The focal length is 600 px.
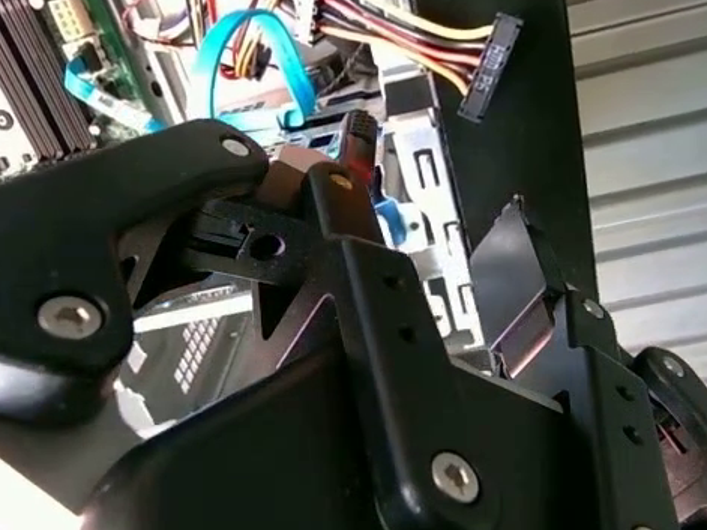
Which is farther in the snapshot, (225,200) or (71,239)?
(225,200)

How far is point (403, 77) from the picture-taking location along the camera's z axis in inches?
6.01

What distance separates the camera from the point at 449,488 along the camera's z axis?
2.54 inches

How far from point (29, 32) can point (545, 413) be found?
31.1 centimetres

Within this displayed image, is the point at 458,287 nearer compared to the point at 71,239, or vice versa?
the point at 71,239

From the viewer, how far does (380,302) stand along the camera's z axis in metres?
0.085

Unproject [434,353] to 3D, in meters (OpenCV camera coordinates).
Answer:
(0.011, 0.012, 0.082)

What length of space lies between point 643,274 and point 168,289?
1.129 ft

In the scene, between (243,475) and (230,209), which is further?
(230,209)

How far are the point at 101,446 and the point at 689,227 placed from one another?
0.370m

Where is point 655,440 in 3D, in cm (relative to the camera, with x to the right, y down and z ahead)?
(4.6, 2.7, 8.8)

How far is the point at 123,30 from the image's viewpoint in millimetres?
304

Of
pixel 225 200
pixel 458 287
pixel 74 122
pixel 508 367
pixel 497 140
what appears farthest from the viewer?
pixel 74 122

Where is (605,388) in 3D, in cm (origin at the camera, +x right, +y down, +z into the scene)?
(4.0, 2.0, 9.3)

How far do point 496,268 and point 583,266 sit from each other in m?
0.043

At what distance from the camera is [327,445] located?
71 millimetres

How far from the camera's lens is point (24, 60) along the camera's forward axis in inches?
12.05

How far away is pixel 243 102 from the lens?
0.313m

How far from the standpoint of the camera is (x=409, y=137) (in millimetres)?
160

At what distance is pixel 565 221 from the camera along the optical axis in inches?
6.41

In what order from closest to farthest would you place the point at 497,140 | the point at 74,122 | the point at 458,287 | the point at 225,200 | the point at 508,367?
1. the point at 225,200
2. the point at 508,367
3. the point at 497,140
4. the point at 458,287
5. the point at 74,122

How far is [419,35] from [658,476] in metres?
0.104
